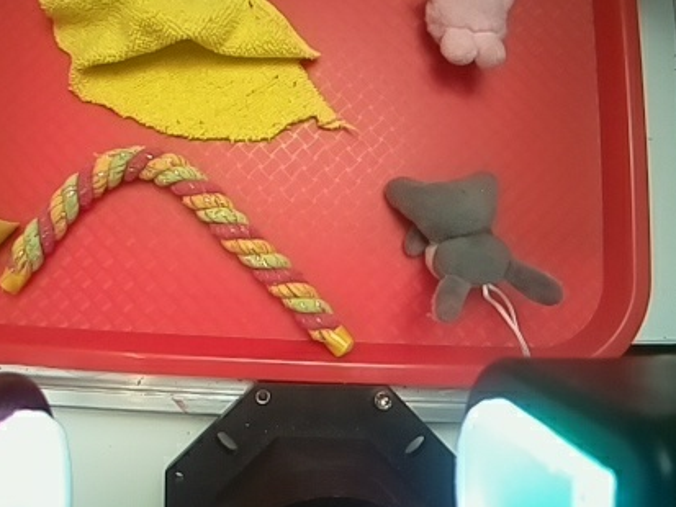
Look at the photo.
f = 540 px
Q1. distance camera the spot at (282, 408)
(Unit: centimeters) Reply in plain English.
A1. Seen from the camera, the spot at (282, 408) lies at a depth of 28.5 cm.

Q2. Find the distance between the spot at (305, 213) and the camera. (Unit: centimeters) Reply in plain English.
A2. In camera coordinates, the spot at (305, 213) has a depth of 29.7 cm.

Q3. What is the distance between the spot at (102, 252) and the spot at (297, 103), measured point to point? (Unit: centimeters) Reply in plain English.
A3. The actual distance between the spot at (102, 252) and the spot at (297, 103) is close to 13.5 cm.

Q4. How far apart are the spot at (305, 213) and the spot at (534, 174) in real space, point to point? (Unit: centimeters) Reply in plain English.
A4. The estimated distance from the spot at (534, 174) to the spot at (305, 213) is 13.2 cm.

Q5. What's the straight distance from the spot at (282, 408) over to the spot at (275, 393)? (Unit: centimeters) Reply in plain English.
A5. The estimated distance from the spot at (275, 393) to the spot at (282, 408) is 0.8 cm.

